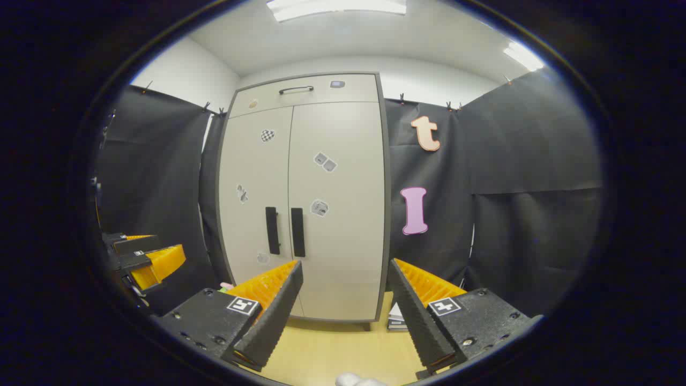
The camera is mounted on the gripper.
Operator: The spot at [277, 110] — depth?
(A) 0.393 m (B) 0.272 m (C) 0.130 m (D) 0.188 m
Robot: A
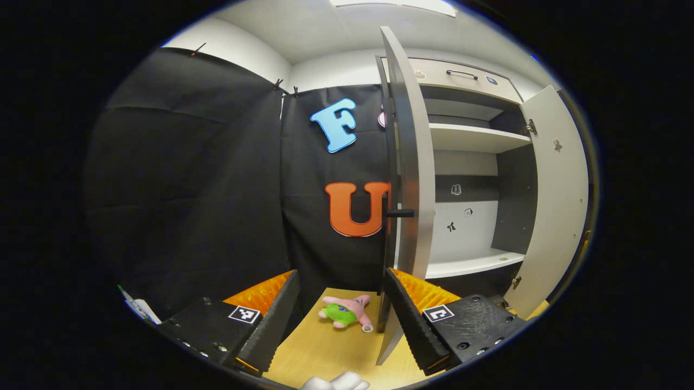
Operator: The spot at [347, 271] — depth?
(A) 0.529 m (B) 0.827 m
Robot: B
